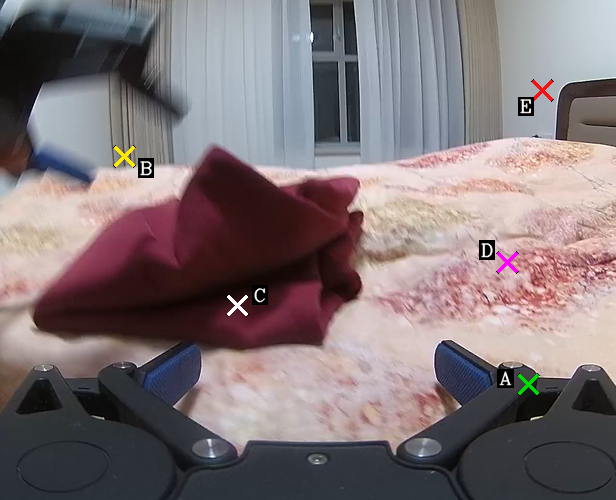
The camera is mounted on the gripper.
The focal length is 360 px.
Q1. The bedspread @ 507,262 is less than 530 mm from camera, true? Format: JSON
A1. {"answer": true}

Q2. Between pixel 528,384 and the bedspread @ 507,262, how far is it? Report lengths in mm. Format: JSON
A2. {"answer_mm": 227}

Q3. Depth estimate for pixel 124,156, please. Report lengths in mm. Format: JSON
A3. {"answer_mm": 2653}

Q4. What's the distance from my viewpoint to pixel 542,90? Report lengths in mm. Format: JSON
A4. {"answer_mm": 1925}

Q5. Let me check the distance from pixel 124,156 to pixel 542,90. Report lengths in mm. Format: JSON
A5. {"answer_mm": 3213}

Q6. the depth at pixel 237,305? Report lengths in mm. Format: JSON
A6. {"answer_mm": 167}

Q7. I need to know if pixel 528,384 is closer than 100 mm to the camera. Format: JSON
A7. {"answer": true}

